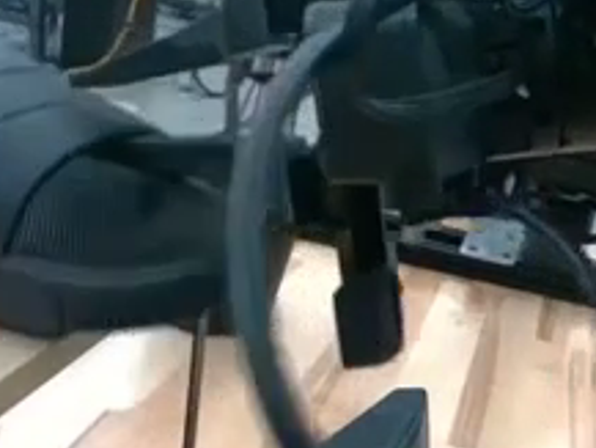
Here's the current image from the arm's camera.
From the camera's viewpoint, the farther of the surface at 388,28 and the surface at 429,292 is the surface at 429,292.
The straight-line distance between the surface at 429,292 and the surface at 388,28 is 497 mm.
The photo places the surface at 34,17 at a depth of 3921 mm.
